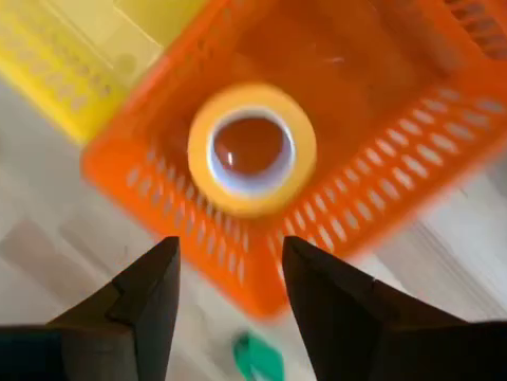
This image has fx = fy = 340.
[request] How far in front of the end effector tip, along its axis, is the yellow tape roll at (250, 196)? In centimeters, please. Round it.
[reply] 6 cm
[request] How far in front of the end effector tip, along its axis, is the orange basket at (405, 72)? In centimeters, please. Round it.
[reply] 8 cm
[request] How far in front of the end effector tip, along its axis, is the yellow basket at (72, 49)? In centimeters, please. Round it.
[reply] 9 cm
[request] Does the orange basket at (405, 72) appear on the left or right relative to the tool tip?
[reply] right
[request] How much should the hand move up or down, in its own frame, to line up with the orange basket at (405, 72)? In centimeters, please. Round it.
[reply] 5 cm up
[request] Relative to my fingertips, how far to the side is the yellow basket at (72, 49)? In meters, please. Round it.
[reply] 0.08 m to the left
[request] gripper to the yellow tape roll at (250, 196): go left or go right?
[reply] right
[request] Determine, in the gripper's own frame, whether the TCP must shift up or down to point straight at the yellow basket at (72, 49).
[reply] up
